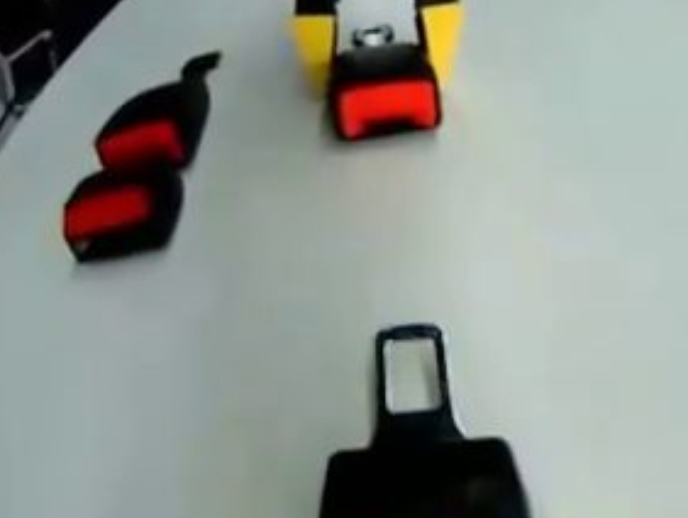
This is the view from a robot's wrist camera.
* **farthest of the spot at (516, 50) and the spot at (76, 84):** The spot at (76, 84)
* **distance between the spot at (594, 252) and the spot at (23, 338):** 238 mm
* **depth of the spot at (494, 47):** 302 mm
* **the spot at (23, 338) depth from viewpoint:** 195 mm
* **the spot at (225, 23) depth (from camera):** 416 mm
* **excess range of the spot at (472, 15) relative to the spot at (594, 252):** 171 mm
